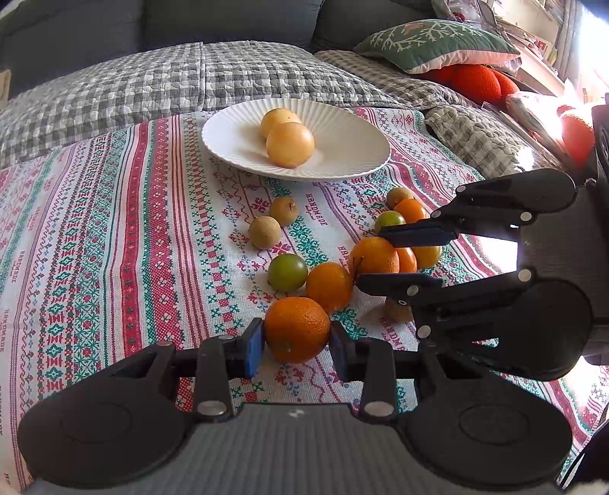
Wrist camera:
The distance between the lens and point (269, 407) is 5.9 centimetres.
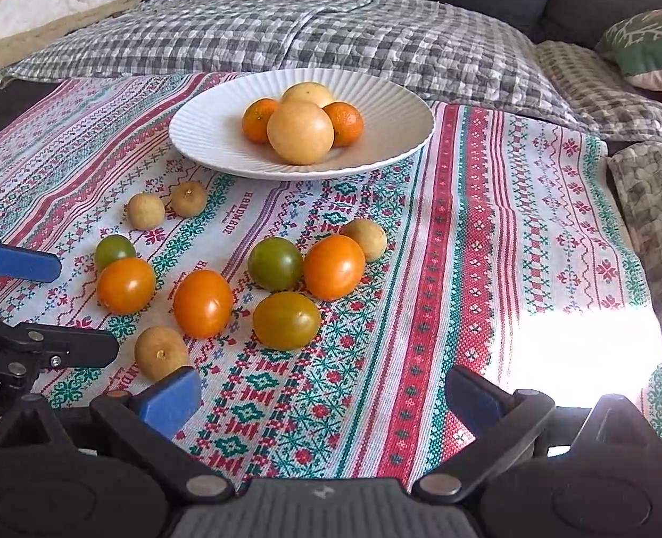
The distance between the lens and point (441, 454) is 15.3 centimetres.
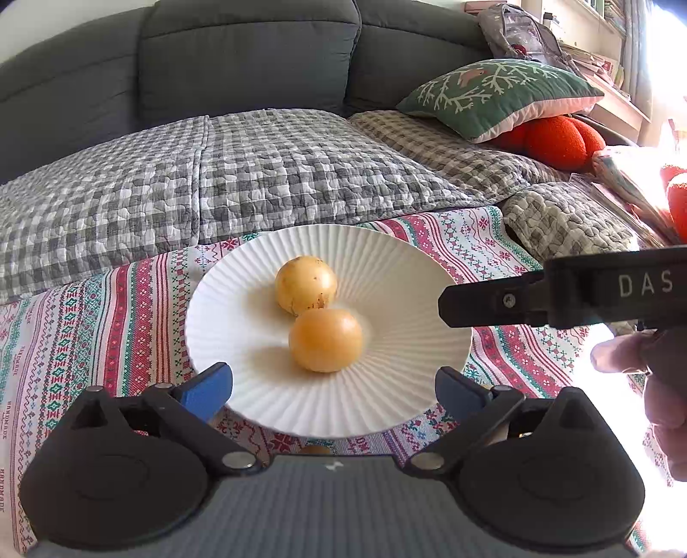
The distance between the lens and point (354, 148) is 45.8 centimetres.
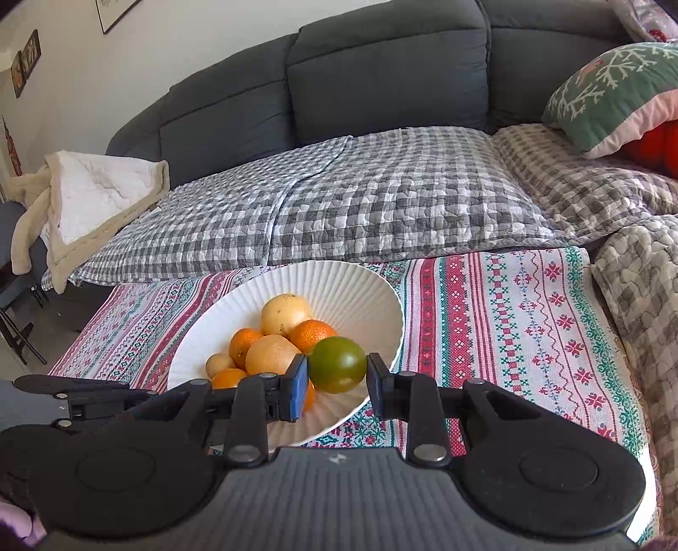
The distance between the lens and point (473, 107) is 62.9 centimetres.
